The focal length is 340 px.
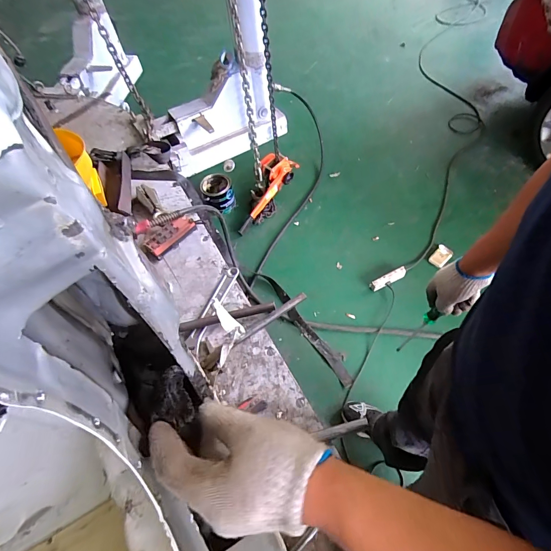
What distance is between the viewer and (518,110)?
5.935ft

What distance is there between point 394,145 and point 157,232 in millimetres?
1506

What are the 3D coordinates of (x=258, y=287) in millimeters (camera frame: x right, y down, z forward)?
(-75, 53, 1555)

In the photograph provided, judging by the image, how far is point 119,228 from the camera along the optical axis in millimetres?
312

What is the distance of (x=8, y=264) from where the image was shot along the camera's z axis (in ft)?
0.625

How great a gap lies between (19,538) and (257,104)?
1538 millimetres

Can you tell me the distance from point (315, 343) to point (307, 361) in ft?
0.272

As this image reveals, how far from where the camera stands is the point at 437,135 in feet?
6.570

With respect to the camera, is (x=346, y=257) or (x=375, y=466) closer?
(x=375, y=466)

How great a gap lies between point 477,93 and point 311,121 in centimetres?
119.9

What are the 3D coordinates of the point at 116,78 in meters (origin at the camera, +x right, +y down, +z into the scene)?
(-0.822, -1.023, 1.755)

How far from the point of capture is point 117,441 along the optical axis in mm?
281

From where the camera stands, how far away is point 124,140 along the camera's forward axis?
140.3cm

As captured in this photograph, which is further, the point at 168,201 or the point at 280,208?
the point at 280,208

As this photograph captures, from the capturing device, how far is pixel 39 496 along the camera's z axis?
457mm

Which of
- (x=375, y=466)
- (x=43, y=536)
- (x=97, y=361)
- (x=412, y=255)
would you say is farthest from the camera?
(x=412, y=255)

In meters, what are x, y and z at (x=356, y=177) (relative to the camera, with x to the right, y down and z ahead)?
(0.461, -0.557, 1.874)

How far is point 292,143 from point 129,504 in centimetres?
191.7

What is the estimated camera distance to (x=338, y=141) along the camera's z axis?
6.736ft

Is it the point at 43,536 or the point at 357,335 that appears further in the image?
the point at 357,335

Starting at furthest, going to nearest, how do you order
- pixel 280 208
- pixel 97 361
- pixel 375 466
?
pixel 280 208, pixel 375 466, pixel 97 361

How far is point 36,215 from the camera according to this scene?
0.178 metres

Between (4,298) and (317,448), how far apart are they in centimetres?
24.5
